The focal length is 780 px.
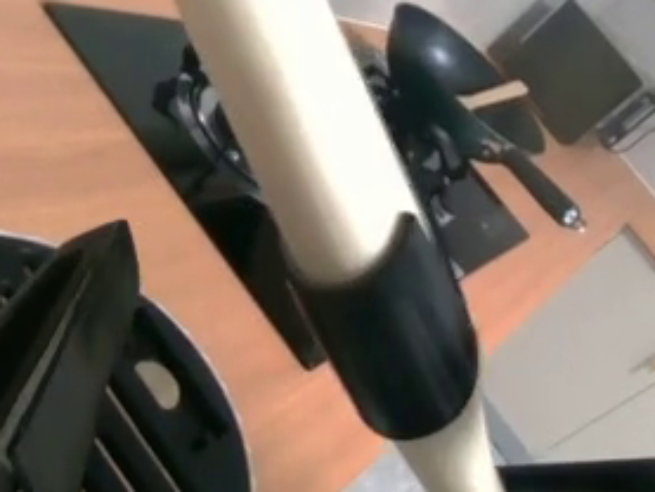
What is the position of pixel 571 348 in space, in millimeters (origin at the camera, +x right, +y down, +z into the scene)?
(615, 258, 1889)

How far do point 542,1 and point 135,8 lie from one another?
43.77 inches

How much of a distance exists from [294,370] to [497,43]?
131.3cm

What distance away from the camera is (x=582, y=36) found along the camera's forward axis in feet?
5.571

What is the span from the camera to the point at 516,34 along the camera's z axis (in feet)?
5.779

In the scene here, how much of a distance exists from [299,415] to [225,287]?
0.409ft

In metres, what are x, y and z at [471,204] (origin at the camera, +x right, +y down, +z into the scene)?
(0.214, -0.061, 1.124)

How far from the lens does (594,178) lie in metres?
1.691

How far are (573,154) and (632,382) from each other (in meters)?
0.600

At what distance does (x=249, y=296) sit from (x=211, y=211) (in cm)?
9.3

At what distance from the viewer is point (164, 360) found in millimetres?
258

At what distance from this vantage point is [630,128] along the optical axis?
6.061ft

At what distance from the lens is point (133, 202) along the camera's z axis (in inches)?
25.20

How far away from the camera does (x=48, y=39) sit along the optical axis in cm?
71.0

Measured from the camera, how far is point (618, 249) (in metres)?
1.797

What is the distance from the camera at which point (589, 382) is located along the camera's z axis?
1874 millimetres

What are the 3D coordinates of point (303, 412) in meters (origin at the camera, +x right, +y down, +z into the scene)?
(-0.018, 0.134, 0.617)

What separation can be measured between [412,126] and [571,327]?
1.075m
